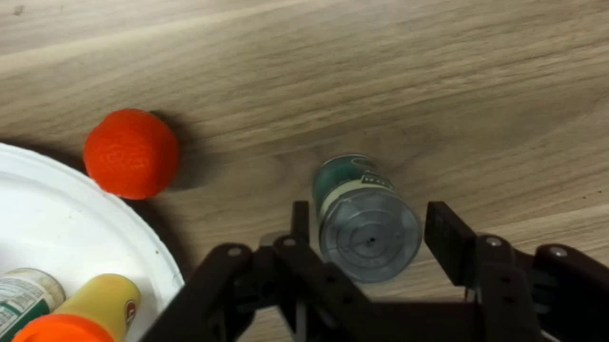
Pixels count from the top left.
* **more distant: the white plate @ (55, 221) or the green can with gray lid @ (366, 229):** The white plate
